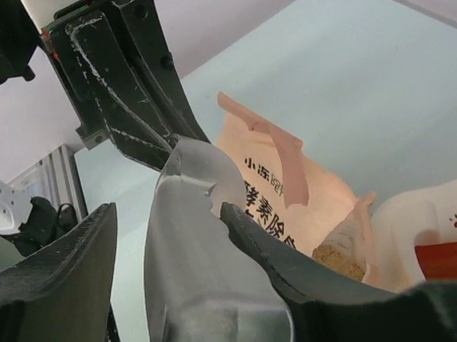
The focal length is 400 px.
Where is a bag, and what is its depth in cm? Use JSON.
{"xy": [330, 208], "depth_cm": 29.8}
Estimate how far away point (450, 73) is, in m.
0.580
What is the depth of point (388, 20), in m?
0.696
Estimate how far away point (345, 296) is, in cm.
6.5
